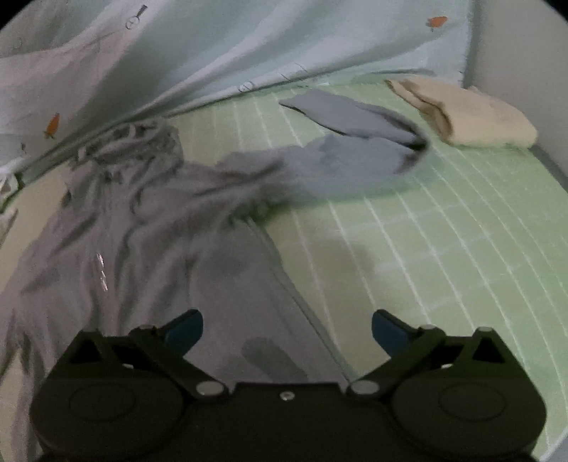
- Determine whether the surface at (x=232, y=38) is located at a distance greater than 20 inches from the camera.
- nope
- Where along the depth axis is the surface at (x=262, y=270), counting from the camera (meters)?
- 0.209 meters
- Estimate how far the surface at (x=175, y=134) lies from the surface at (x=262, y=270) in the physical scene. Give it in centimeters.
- 31.8 centimeters
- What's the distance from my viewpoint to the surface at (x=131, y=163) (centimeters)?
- 30.6 centimeters
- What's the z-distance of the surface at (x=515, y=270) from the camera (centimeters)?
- 19.7 centimeters
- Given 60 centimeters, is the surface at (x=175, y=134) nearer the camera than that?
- yep
